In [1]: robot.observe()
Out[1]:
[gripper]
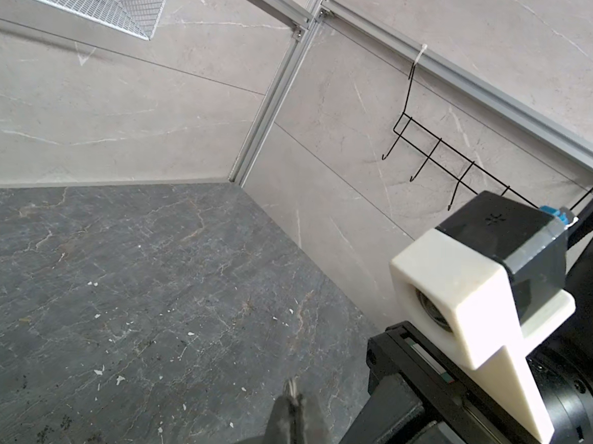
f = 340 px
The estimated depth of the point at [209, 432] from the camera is 40.7cm.
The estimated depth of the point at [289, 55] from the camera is 84.4cm.
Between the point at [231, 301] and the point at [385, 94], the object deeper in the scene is the point at [385, 94].
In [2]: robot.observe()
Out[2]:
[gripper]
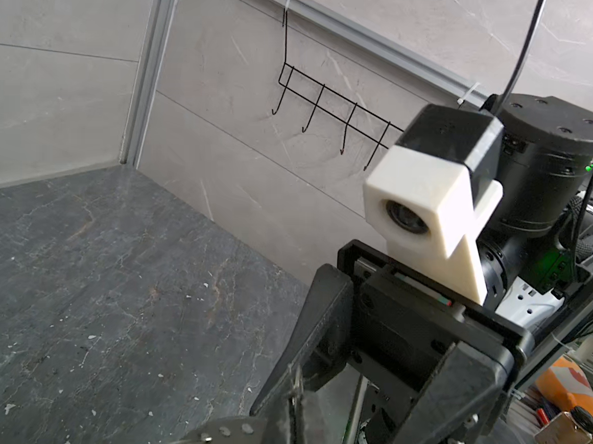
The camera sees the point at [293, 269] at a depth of 85.3cm.
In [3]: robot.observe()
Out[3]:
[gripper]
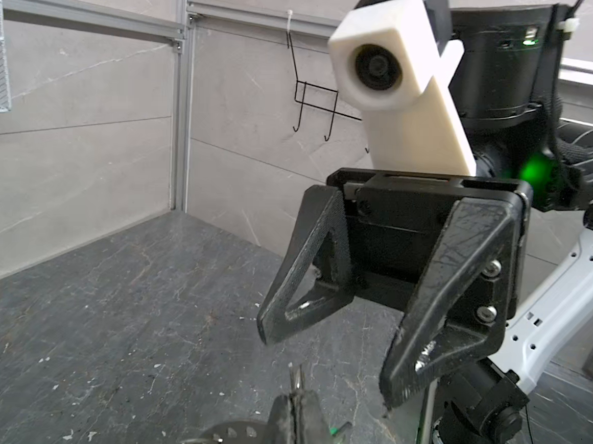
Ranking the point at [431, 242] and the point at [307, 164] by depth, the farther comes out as the point at [307, 164].
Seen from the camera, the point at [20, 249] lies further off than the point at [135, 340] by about 10.5cm.
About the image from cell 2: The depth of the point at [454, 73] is 60.5cm.
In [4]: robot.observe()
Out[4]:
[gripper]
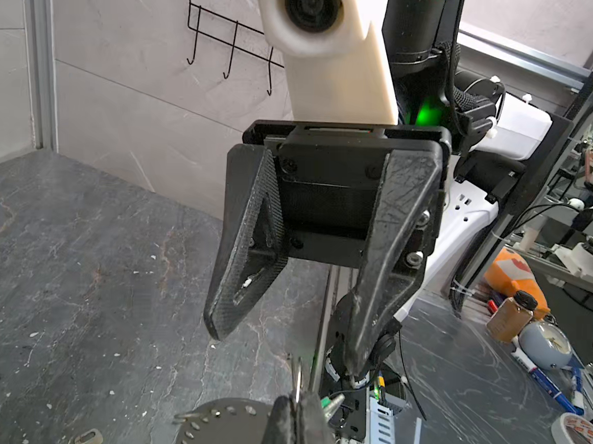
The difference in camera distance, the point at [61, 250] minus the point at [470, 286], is -20.1cm.
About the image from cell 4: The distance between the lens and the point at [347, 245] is 17.8cm.
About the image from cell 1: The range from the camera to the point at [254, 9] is 70.1cm.
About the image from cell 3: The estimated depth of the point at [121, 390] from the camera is 46.0cm.
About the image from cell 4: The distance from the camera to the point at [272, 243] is 17.5cm.
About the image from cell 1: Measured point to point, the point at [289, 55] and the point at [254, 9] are 16.0cm apart.
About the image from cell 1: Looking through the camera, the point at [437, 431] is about 13.2cm away.
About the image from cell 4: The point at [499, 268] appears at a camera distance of 83.2cm.
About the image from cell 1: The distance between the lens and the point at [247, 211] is 85.2cm.
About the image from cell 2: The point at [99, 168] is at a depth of 81.9cm.
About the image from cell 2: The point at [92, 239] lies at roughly 60.9cm from the camera.
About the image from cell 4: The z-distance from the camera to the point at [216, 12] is 65.1cm.
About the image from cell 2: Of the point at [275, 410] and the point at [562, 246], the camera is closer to the point at [275, 410].
